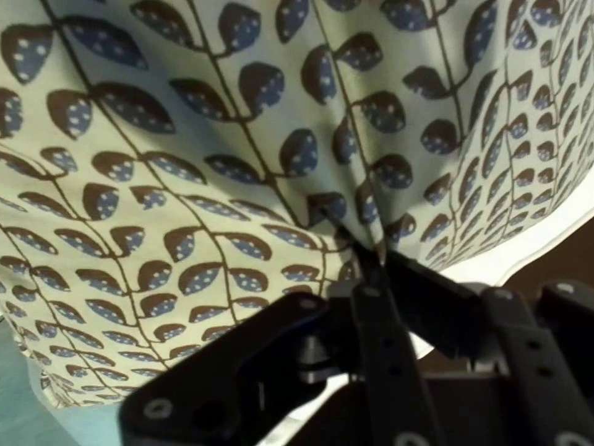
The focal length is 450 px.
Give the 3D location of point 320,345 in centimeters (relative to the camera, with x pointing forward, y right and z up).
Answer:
(12.1, 0.6, -3.3)

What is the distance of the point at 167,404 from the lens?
0.085m

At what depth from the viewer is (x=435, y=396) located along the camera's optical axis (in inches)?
3.50

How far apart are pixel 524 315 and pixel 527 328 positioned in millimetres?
11

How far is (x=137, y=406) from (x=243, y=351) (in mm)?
24

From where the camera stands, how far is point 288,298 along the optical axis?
4.75 inches

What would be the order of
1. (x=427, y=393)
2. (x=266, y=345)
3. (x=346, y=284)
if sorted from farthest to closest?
(x=346, y=284) → (x=266, y=345) → (x=427, y=393)

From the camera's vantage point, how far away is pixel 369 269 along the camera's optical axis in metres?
0.142

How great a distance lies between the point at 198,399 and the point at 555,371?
67mm

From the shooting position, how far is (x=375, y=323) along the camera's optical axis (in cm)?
10.4

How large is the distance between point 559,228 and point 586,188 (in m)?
0.052

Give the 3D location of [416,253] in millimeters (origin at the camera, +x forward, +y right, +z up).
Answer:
(180, 47, -12)

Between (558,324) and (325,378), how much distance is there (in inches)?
2.39

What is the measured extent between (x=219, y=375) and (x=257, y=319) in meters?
0.022

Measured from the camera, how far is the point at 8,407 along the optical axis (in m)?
0.737

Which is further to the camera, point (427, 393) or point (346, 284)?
point (346, 284)

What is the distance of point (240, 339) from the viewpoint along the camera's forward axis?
104 millimetres

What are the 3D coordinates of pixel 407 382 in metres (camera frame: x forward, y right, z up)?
(0.084, 0.020, -0.029)

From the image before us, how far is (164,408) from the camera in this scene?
84mm

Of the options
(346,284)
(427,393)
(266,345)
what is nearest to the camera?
(427,393)

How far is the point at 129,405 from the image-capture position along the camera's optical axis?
8.4 centimetres
